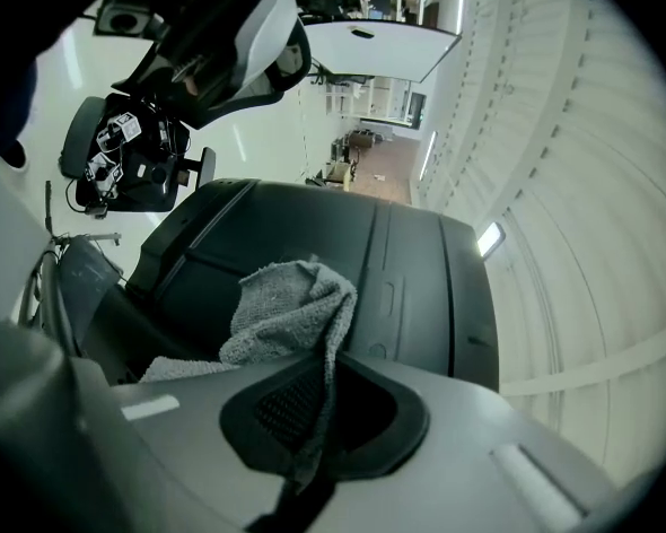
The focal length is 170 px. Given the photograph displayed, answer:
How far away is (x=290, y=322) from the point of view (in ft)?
0.356

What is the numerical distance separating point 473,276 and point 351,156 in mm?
5332

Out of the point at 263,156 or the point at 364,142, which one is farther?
the point at 364,142

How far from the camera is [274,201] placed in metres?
0.326

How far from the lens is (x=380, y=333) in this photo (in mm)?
194

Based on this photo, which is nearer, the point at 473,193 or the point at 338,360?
the point at 338,360

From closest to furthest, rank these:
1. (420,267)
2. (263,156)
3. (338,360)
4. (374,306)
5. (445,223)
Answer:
(338,360), (374,306), (420,267), (445,223), (263,156)

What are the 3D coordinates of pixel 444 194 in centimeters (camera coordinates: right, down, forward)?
(212.1, -136.5, 277.7)

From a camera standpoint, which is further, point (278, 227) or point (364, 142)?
point (364, 142)

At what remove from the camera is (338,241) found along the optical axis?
0.902 ft

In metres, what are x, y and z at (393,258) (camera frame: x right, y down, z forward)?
(0.096, -0.013, 0.262)

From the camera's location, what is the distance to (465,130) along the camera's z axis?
73.08 inches

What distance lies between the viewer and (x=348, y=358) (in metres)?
0.094

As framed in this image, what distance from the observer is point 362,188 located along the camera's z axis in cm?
412.0

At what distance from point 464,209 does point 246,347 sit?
3006 millimetres

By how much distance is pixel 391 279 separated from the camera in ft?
0.786

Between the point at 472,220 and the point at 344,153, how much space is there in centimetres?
393.7

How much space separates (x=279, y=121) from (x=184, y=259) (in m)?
2.540

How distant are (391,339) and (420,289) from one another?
0.092m

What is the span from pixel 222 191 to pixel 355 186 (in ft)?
14.181

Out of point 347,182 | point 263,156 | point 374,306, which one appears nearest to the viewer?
point 374,306

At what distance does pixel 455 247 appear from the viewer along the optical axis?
305 mm

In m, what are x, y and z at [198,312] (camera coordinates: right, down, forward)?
(-0.179, 0.061, 0.188)
